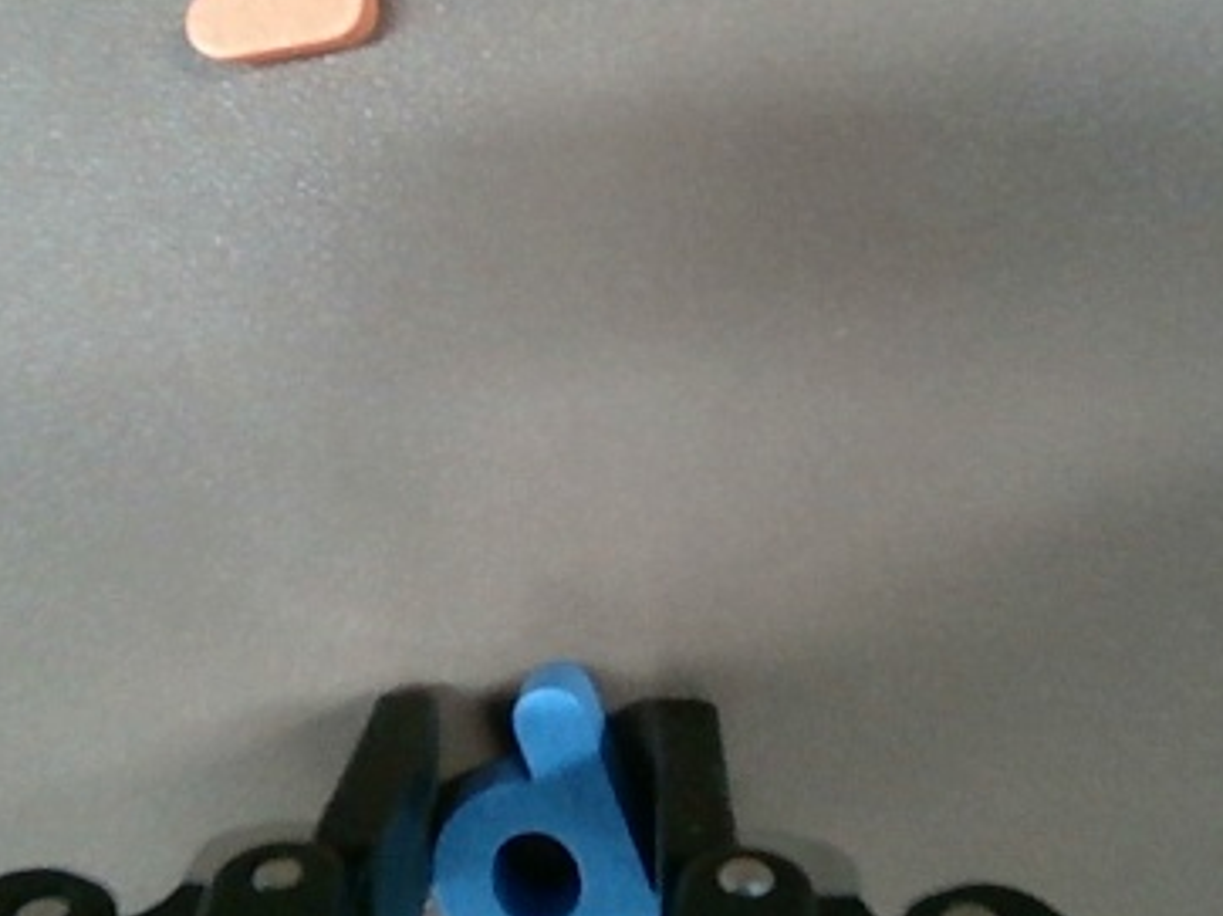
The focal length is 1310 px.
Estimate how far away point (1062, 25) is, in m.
0.147
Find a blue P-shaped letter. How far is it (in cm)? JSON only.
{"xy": [542, 887], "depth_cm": 15.5}
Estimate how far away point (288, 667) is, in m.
0.159
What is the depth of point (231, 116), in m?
0.152
